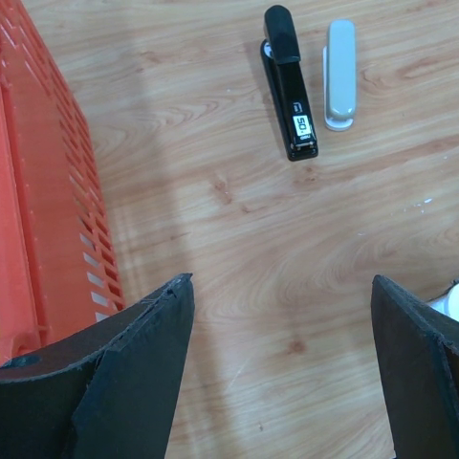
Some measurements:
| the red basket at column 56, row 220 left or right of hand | left |
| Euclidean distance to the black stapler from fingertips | 322mm |
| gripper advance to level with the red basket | 82mm |
